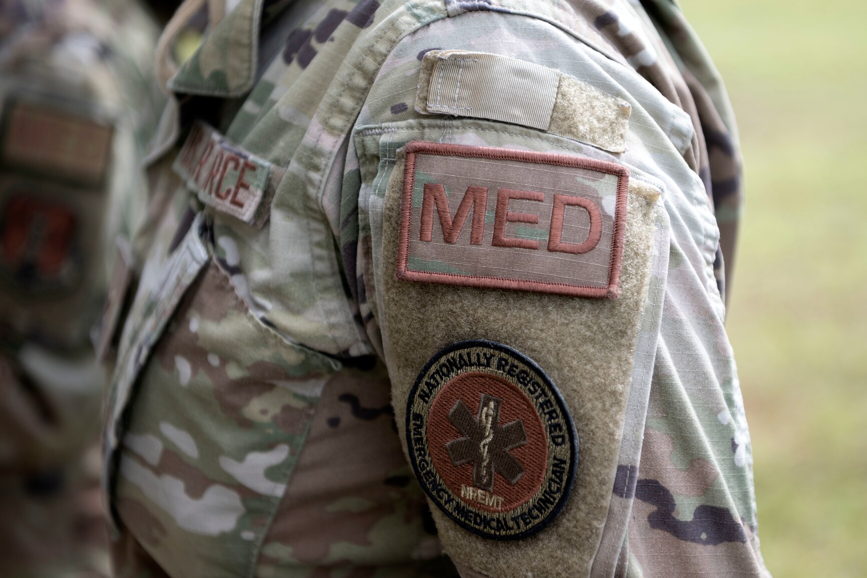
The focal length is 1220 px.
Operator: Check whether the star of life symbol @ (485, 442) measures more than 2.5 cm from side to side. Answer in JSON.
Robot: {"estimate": true}
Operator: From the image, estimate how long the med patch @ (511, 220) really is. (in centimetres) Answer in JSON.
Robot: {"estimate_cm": 8.6}
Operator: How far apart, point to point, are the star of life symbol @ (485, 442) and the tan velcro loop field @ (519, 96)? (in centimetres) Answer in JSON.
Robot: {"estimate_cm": 13.7}
